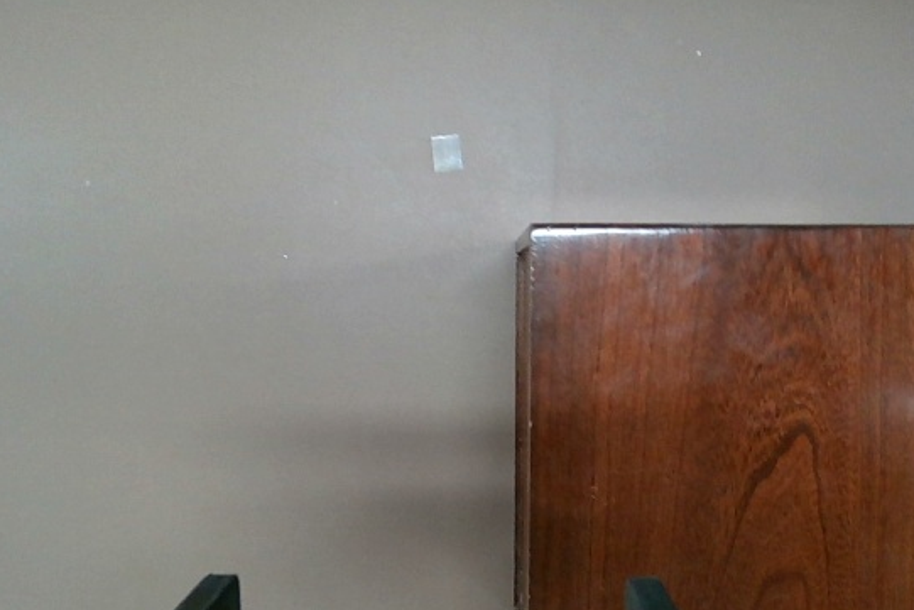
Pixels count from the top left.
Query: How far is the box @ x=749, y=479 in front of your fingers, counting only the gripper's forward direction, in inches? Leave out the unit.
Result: 8.4
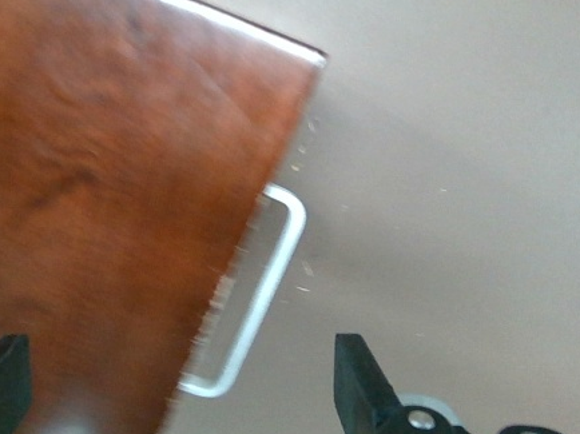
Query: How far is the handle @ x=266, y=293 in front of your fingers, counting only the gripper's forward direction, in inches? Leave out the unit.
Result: 13.7
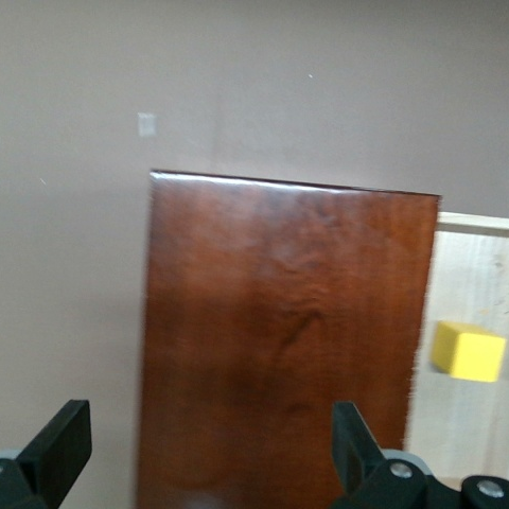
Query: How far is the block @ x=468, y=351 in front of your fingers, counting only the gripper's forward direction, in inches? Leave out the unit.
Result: 9.9
